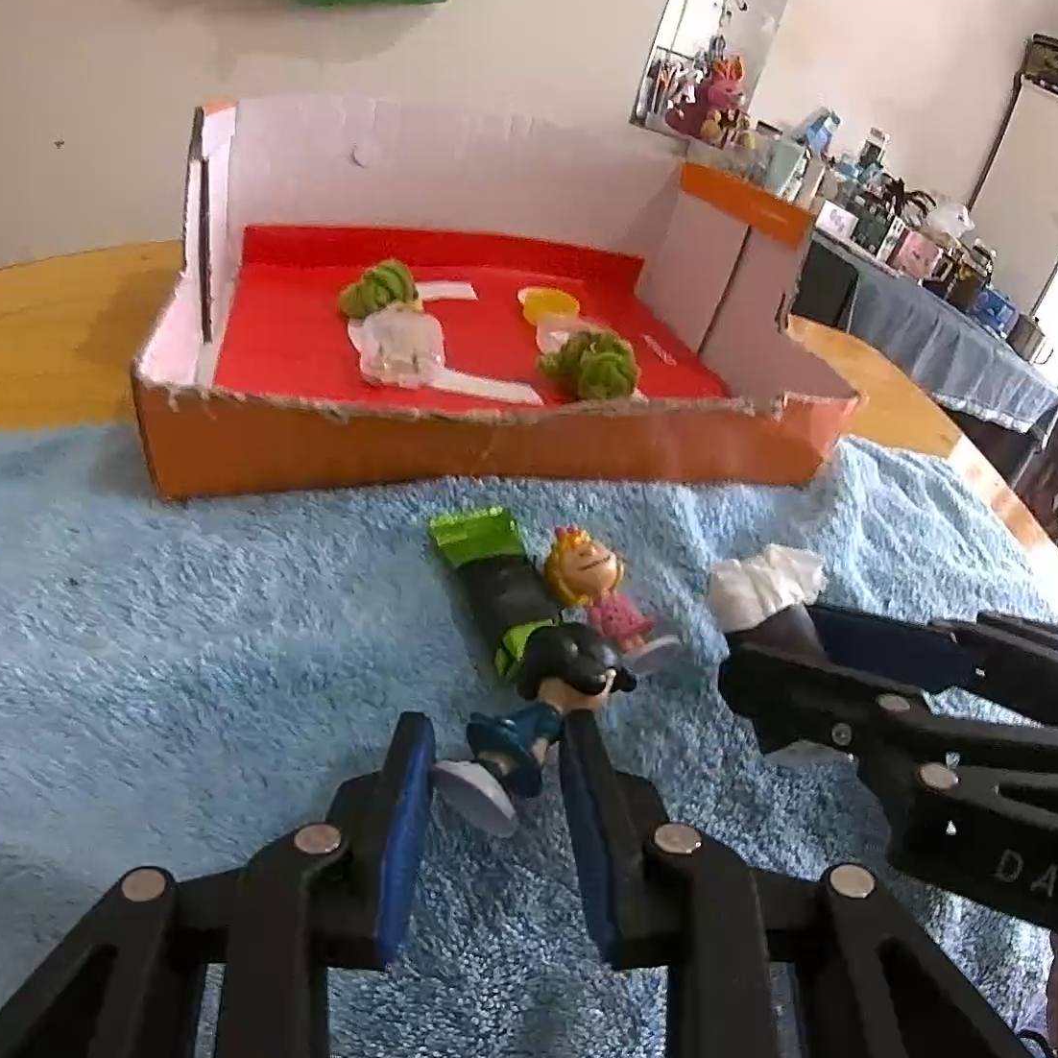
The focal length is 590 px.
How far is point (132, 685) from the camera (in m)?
0.126
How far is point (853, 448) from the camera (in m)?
0.276
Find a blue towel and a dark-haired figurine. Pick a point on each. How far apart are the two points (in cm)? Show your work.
Blue towel: pixel (27, 678), depth ≈ 11.7 cm
Dark-haired figurine: pixel (571, 669), depth ≈ 12.2 cm
Difference across the image ≈ 13.9 cm
Depth difference = 12.2 − 11.7 = 0.5 cm
Straight-line distance = √(difference across the image² + depth difference²) = √(13.9² + 0.5²) = 13.9 cm
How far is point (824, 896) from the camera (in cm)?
6.4
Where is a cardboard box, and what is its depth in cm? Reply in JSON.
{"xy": [283, 176], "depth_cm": 24.8}
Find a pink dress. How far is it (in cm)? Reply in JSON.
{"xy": [614, 609], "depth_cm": 16.1}
